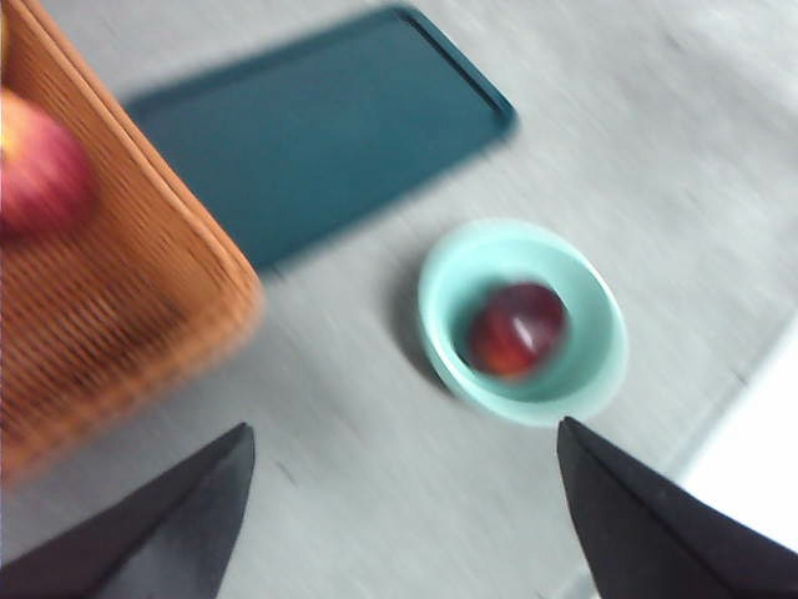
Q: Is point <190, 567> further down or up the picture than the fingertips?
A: Point <190, 567> is further down in the picture.
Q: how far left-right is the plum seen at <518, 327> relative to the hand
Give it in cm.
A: 6.0cm to the right, roughly.
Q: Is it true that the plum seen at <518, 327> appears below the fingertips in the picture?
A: No.
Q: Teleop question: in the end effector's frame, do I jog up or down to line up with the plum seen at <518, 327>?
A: The gripper should go down.
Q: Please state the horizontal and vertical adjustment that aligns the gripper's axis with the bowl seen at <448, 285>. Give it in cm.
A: The gripper should go 2.4cm to the right and 4.4cm down.
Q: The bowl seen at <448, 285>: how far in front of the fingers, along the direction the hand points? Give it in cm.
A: About 23.1cm along the axis.
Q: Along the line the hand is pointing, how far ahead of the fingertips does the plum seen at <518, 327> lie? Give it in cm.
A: I'd say 18.7cm.
